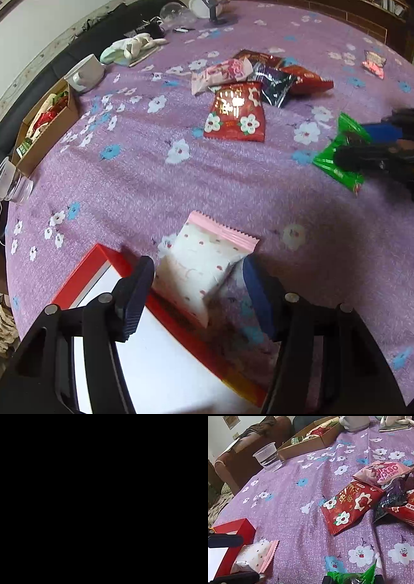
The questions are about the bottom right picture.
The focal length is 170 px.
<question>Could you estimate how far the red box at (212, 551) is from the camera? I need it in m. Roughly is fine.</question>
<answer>~0.29 m.</answer>
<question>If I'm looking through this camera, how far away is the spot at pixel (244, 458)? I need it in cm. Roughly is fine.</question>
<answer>~137 cm.</answer>
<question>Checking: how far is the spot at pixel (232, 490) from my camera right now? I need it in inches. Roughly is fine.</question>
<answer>~55 in.</answer>
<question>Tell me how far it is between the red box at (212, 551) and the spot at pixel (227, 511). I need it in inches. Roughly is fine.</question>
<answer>~6 in.</answer>
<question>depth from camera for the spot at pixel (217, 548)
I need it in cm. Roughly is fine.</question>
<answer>~28 cm.</answer>
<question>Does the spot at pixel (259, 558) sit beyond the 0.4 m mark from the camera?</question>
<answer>No.</answer>
